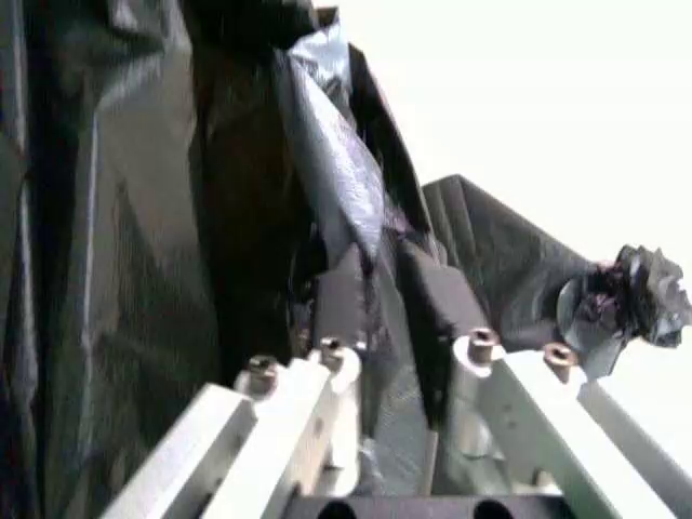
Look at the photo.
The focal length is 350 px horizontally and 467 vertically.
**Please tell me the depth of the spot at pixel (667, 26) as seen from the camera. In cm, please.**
39 centimetres.

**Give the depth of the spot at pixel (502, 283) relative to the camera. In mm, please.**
391 millimetres.

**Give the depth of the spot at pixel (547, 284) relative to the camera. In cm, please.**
38 centimetres.

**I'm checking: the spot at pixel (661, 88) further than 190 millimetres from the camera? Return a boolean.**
True

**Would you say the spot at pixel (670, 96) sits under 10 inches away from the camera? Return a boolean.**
False

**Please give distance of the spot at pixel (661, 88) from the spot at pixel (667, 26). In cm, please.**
5 centimetres.

